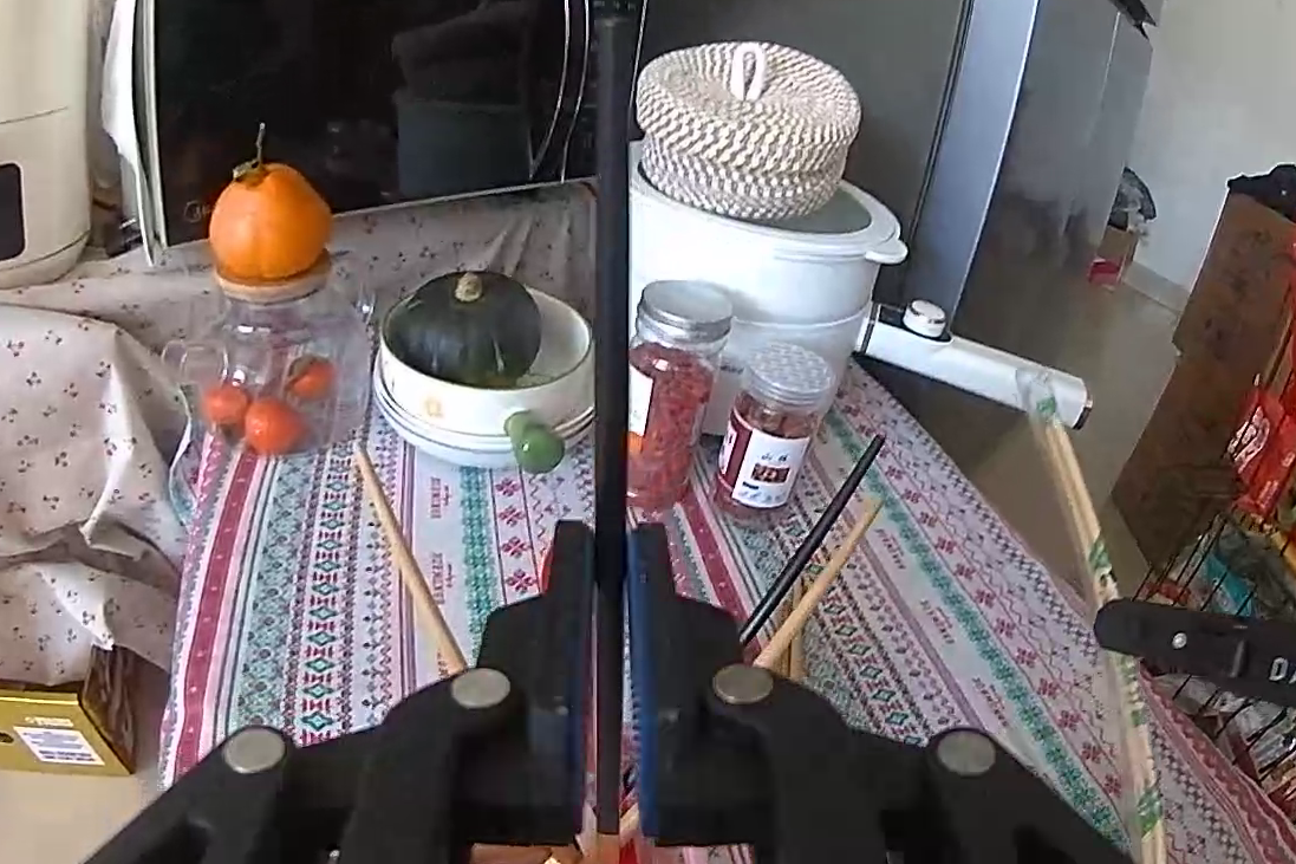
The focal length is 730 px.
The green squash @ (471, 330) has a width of 4.1 in.
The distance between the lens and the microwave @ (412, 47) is 20.5 in.
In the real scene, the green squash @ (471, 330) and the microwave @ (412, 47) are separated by 9.4 in, point to point.
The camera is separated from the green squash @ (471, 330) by 18.6 in.
